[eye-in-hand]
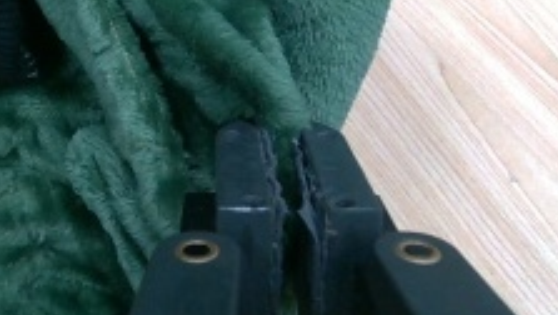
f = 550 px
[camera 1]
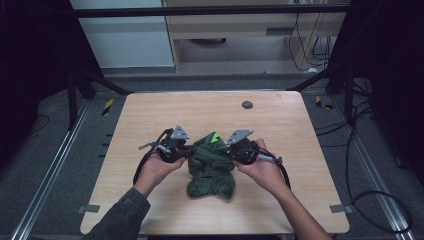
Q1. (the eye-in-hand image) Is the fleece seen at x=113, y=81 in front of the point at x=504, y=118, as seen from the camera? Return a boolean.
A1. True

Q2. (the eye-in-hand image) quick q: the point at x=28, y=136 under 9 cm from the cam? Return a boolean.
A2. False

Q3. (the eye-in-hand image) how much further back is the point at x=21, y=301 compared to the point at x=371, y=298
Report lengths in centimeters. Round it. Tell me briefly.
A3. Around 4 cm, I think.

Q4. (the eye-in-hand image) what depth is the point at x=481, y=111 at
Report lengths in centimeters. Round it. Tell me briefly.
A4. 24 cm or so.

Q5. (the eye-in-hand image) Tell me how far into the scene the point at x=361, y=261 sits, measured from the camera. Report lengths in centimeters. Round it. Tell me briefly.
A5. Close to 8 cm.

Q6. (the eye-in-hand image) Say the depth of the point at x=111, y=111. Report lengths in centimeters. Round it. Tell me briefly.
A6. Somewhere near 10 cm.

